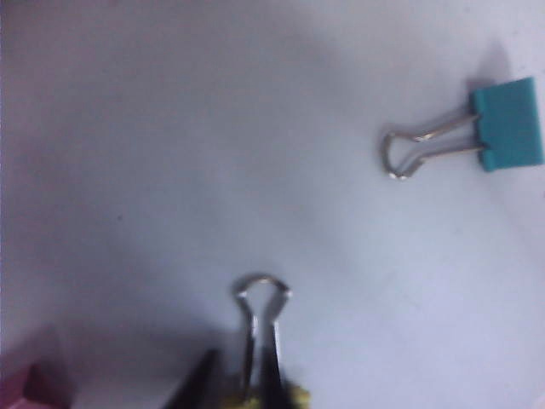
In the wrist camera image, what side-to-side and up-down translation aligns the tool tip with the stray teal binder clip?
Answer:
Needs 74 mm right and 49 mm up to point at the stray teal binder clip.
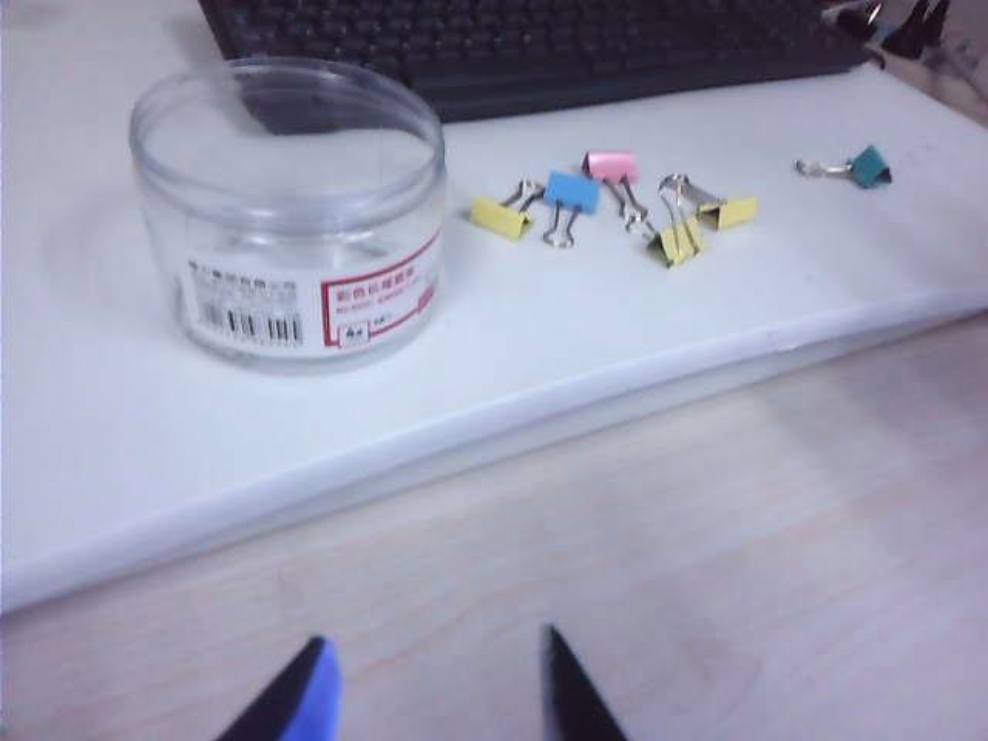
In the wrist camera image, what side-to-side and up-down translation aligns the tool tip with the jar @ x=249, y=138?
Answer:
Needs 80 mm left and 33 mm up to point at the jar.
